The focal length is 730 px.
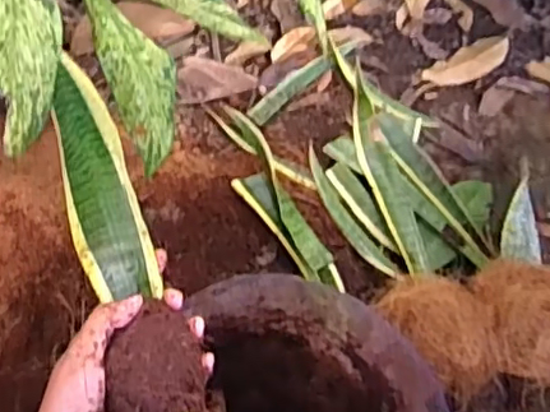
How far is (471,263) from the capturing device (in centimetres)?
91.2

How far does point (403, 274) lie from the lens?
86.7 centimetres

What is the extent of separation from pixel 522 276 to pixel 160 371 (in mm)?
501

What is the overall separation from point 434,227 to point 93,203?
0.51m

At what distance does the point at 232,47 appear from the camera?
3.328 ft

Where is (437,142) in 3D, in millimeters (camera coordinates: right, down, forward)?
(198, -86, 1012)

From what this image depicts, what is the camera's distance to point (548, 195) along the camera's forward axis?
1.00 metres

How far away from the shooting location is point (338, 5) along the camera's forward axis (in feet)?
3.48

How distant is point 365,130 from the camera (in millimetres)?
973

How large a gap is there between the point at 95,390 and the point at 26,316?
331mm

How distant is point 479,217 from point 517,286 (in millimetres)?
133

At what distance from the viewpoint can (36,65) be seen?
1.828 ft

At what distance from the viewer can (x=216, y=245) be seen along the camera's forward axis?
2.902 feet

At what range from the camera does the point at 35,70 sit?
1.828 feet

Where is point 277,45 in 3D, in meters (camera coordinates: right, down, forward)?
(-0.002, -0.221, 1.007)

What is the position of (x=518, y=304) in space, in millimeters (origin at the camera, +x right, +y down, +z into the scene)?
(235, 96, 828)

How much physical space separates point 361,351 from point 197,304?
14.7cm
